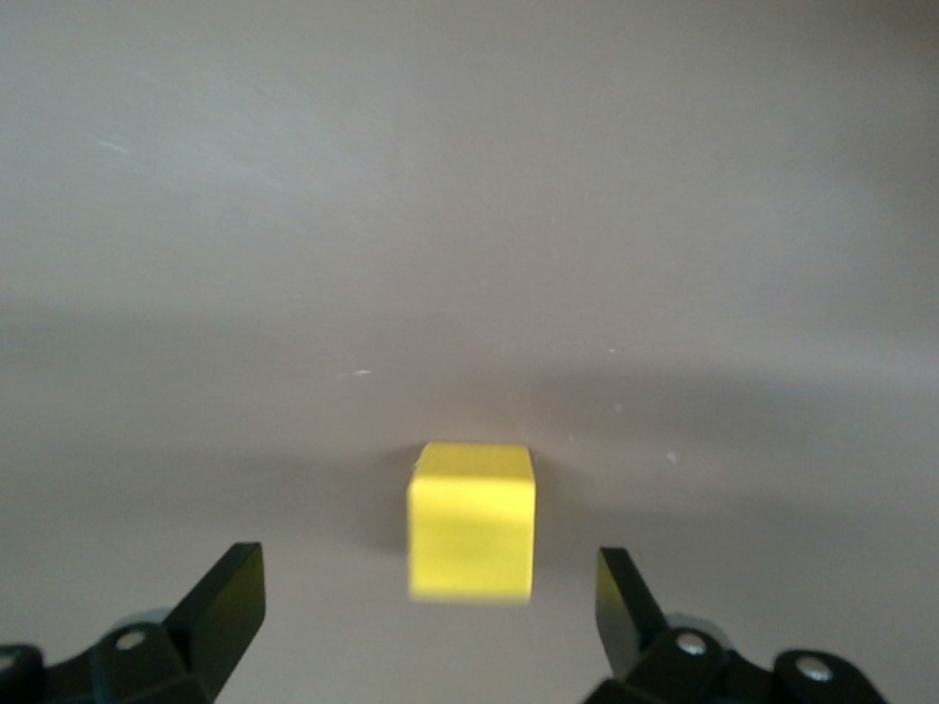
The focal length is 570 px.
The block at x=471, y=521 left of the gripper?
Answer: nope
